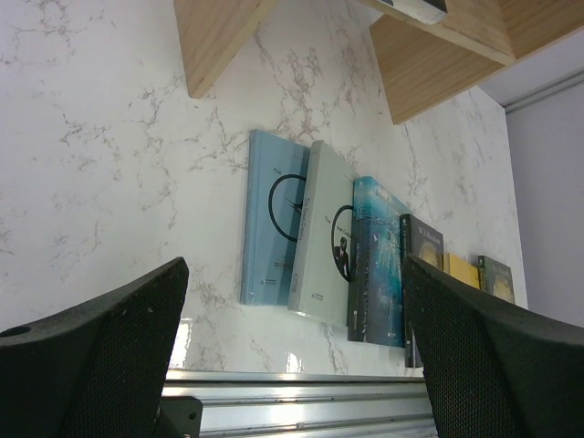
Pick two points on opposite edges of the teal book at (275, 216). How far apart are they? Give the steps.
Real size ≈ 21.3 cm
Edges: (270, 304), (280, 138)
Size in the image = sqrt((280 - 270)^2 + (304 - 138)^2) = 166 px
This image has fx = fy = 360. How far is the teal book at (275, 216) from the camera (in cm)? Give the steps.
Distance from the camera = focal length * real size / size in the image = 360 * 21.3 / 166 = 46.2 cm
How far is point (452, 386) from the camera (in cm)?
10.3
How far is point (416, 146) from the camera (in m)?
0.684
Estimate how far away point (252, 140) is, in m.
0.452
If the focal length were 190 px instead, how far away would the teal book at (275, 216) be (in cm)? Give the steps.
Distance from the camera = focal length * real size / size in the image = 190 * 21.3 / 166 = 24.4 cm
